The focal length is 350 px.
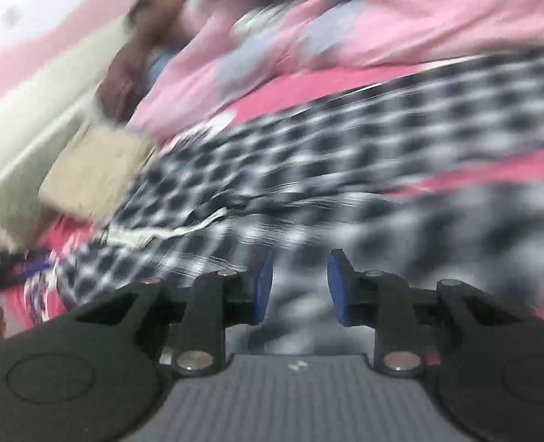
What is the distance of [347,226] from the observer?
328mm

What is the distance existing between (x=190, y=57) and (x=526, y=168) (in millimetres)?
973

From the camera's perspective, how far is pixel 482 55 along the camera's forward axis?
40.5 centimetres

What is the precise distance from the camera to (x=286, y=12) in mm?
771

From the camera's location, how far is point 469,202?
26.4 cm

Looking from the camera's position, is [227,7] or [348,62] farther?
[227,7]

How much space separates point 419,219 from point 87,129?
2.801ft

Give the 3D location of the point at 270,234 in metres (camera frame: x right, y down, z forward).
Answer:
(-0.002, 0.015, 0.380)

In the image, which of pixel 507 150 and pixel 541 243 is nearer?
pixel 541 243

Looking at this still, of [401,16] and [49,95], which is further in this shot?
[49,95]

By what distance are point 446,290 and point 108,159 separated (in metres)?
0.819

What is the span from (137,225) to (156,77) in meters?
0.835

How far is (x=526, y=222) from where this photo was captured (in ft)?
0.694

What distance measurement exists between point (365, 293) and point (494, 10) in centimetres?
52.5

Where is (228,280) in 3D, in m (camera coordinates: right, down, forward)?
(-0.013, 0.018, 0.103)

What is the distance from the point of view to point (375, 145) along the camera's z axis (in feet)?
1.335

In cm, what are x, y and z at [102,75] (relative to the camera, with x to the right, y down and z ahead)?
(-72.8, -58.8, 126.8)

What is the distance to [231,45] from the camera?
0.939 m

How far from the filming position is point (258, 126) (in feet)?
2.075

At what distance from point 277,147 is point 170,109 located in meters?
0.418

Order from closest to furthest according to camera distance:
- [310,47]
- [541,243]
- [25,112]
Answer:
[541,243], [310,47], [25,112]

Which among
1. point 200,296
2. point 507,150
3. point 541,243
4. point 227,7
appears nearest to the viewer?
point 200,296

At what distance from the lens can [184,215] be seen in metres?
0.528
